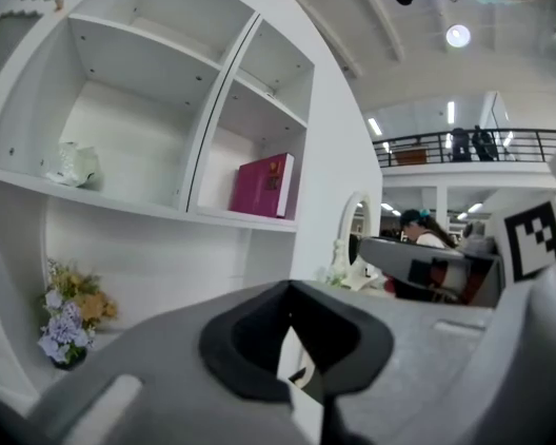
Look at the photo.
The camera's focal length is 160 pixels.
which is nearer, pixel (x=341, y=90) or pixel (x=165, y=226)
Reply in plain English.
It looks like pixel (x=165, y=226) is nearer.
If I'm looking through this camera, how far away is pixel (x=346, y=302)? Reply in plain English.
Looks like 7.7 cm.
Camera-to-pixel (x=355, y=149) range? Reply in plain English.
Pixel (x=355, y=149) sits about 118.9 cm away.
Which object has the greater depth, pixel (x=375, y=174) or pixel (x=166, y=225)? Reply in plain English.
Pixel (x=375, y=174) is further away.
How far is pixel (x=292, y=274) from where the picture was taken? Reply in plain English.
Its depth is about 45.1 cm.
